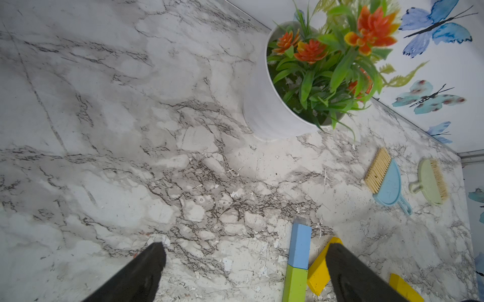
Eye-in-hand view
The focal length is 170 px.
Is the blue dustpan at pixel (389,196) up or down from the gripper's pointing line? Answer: To aim directly at the blue dustpan at pixel (389,196), the end effector must shift, in its own frame, down.
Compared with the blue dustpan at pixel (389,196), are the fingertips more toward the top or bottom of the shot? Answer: The fingertips are nearer the bottom of the shot than the blue dustpan at pixel (389,196).
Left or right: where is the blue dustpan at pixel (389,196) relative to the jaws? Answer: Pretty sure it's right.
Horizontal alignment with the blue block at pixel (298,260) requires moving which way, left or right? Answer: Right for the blue block at pixel (298,260).
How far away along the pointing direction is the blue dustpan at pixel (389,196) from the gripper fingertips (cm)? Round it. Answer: Roughly 25 cm.
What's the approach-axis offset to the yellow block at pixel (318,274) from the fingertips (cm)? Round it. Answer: 10 cm ahead.
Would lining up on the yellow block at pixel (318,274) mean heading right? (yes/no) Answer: Yes.
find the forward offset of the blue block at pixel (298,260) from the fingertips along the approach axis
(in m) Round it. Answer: Around 0.10 m to go.
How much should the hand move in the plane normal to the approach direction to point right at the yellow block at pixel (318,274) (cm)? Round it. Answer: The gripper should go 12 cm right and 20 cm down.
